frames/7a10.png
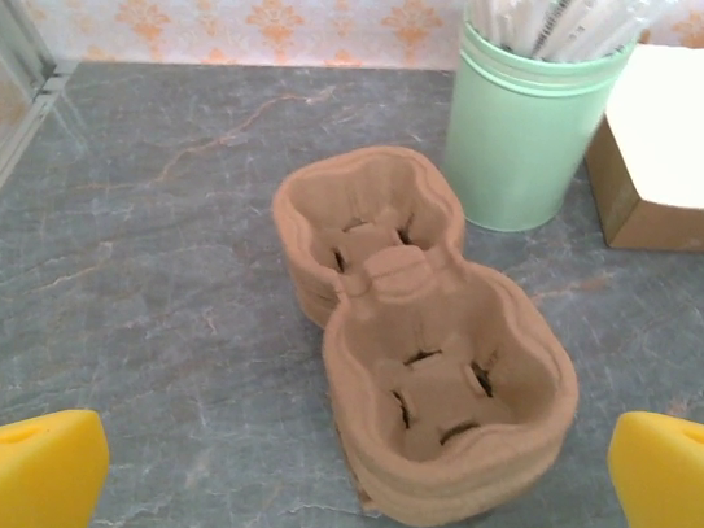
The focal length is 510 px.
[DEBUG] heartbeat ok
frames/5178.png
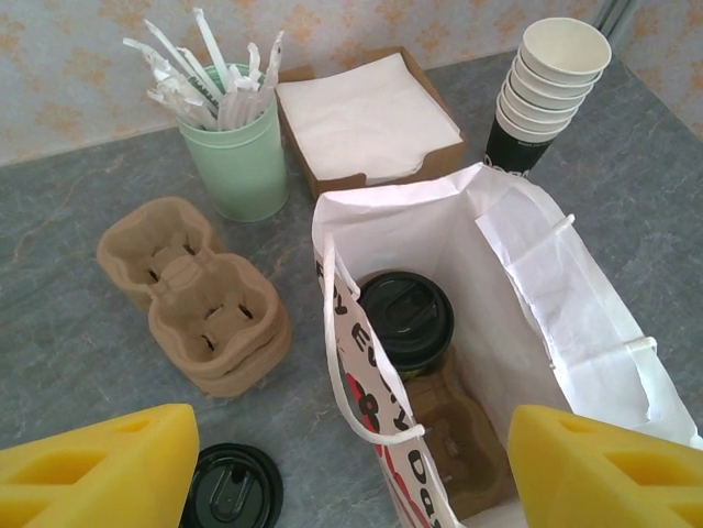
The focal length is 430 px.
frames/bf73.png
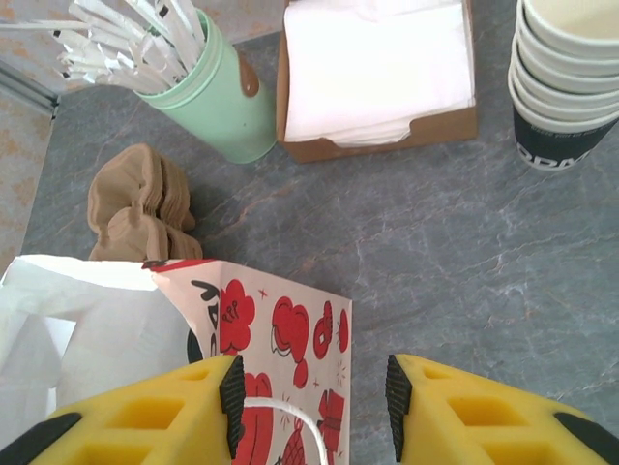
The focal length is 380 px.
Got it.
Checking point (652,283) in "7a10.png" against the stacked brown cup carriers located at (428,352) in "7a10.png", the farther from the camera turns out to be point (652,283) in "7a10.png".
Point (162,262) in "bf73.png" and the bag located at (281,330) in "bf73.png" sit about 3.9 inches from each other.
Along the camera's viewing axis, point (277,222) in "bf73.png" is 18.0 inches out.
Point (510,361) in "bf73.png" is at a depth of 12.9 inches.
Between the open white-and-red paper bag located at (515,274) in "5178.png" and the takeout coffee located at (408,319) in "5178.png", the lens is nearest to the open white-and-red paper bag.
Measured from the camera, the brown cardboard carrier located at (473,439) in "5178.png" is 15.9 inches away.
